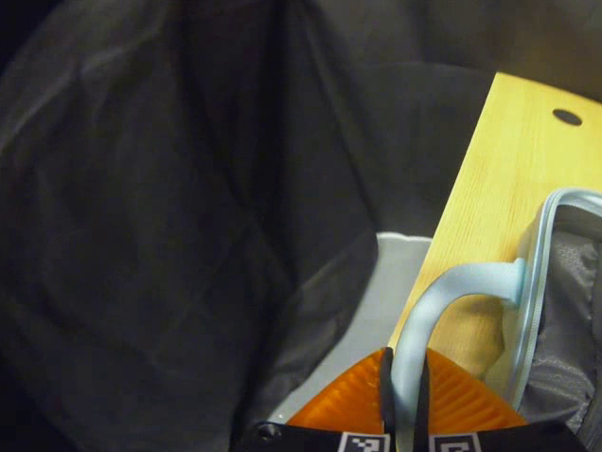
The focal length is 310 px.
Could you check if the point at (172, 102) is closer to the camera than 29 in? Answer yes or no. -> yes
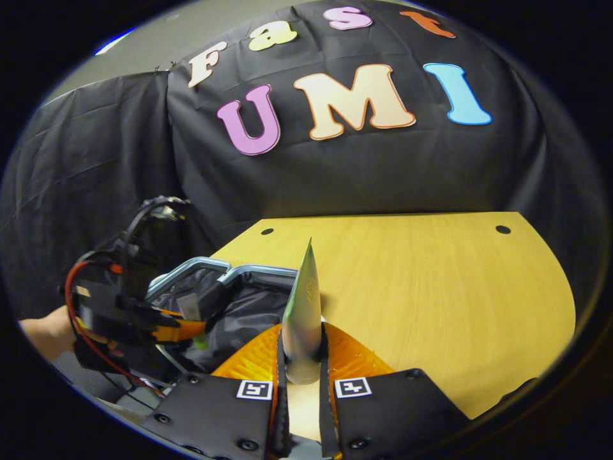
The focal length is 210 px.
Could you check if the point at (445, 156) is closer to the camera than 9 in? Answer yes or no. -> no
